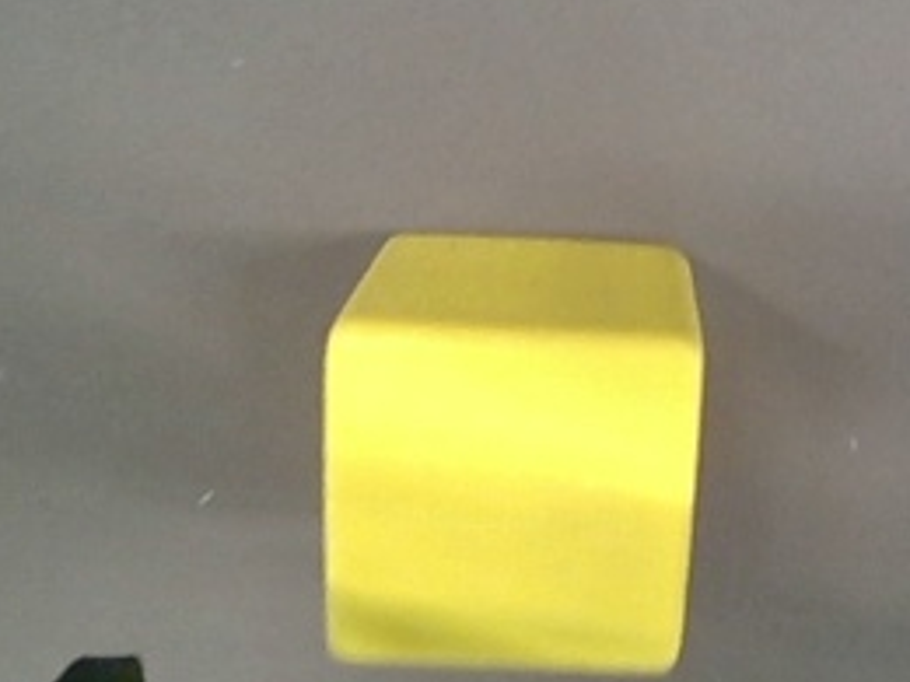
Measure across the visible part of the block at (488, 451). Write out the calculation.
True size ≈ 4.9 cm
Edges: (323, 444), (697, 462)
Size in the image = √((697 − 323)² + (462 − 444)²) = 374 px
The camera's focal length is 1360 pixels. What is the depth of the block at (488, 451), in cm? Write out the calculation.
Distance from the camera = focal length × true size / size in the image = 1360 × 4.9 / 374 = 17.8 cm
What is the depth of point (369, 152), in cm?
21.9
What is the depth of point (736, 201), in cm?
22.2
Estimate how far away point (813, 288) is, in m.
0.226
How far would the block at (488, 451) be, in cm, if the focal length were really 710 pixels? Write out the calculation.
Distance from the camera = focal length × true size / size in the image = 710 × 4.9 / 374 = 9.3 cm
